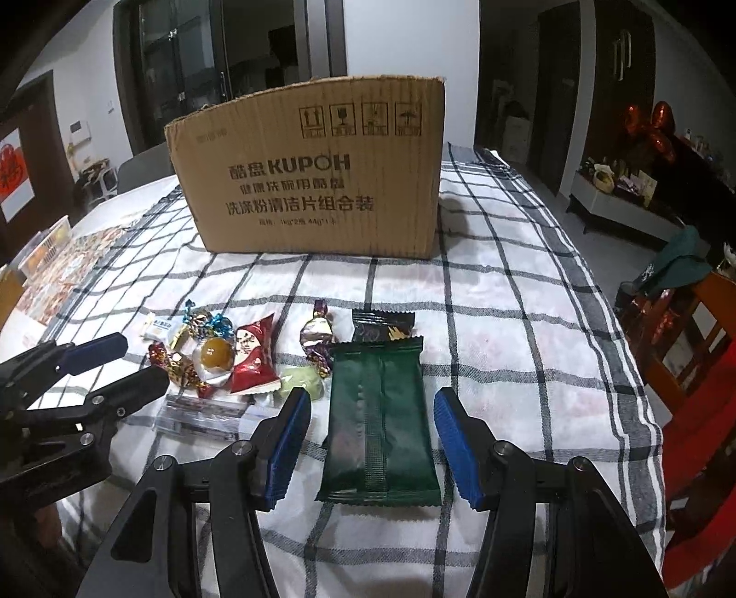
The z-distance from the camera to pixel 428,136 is 15.5 centimetres.
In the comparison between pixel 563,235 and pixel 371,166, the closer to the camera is pixel 371,166.
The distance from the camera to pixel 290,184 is 19.6 centimetres.
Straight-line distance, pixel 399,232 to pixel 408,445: 16.1 centimetres.
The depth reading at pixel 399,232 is 21.9 centimetres.
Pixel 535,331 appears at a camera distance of 18.1 centimetres.
